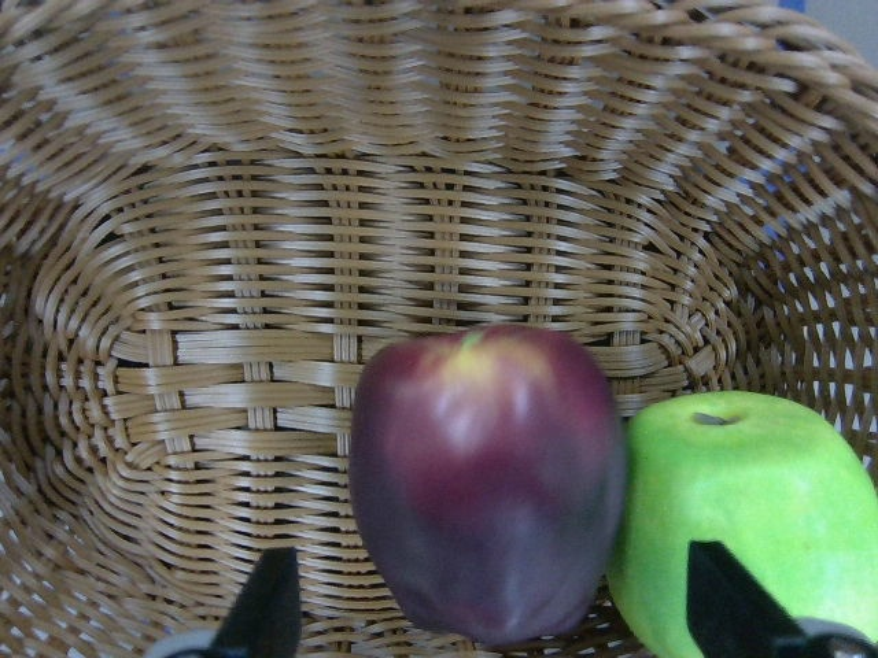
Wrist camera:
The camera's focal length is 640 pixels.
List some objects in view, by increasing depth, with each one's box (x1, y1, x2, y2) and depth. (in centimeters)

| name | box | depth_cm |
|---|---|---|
| green apple | [608, 391, 878, 658] | 18.0 |
| brown wicker basket | [0, 0, 878, 658] | 21.6 |

